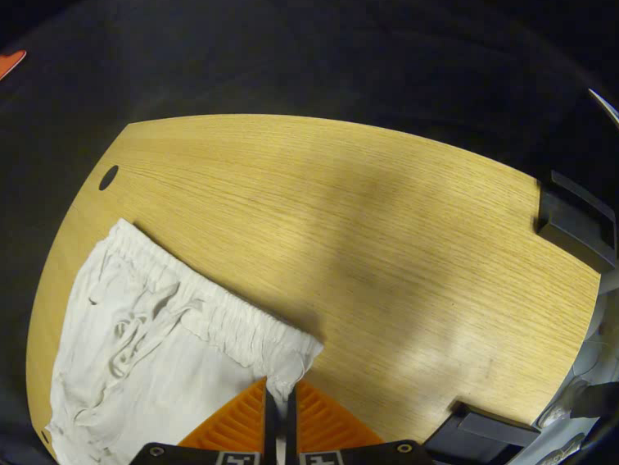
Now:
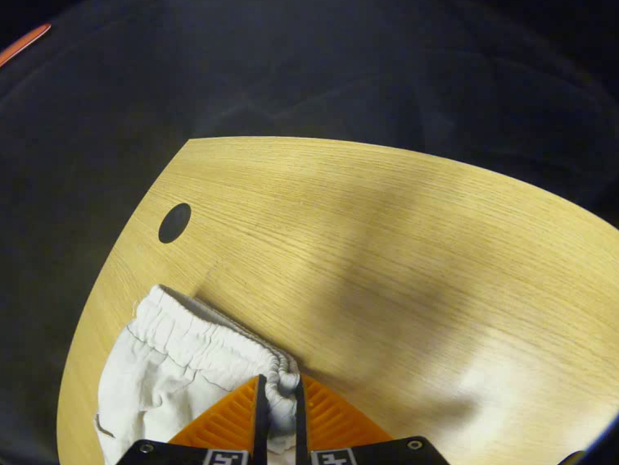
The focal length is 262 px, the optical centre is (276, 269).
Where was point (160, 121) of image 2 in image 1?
[107, 113]
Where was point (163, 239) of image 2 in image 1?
[103, 190]
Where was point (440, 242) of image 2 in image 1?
[227, 161]
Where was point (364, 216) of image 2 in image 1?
[196, 156]
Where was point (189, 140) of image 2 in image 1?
[129, 124]
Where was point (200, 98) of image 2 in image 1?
[135, 94]
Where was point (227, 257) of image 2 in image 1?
[132, 192]
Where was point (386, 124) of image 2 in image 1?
[290, 98]
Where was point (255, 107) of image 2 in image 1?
[176, 96]
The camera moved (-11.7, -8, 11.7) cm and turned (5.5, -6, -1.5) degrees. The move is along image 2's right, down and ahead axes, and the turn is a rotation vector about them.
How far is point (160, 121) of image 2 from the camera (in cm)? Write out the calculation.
Same point in image 1: (107, 113)
Lens distortion: too large to triangulate
Estimated depth ≈ 29.8 cm
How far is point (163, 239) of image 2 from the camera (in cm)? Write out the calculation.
Same point in image 1: (103, 190)
Lens distortion: too large to triangulate
Estimated depth ≈ 26.9 cm
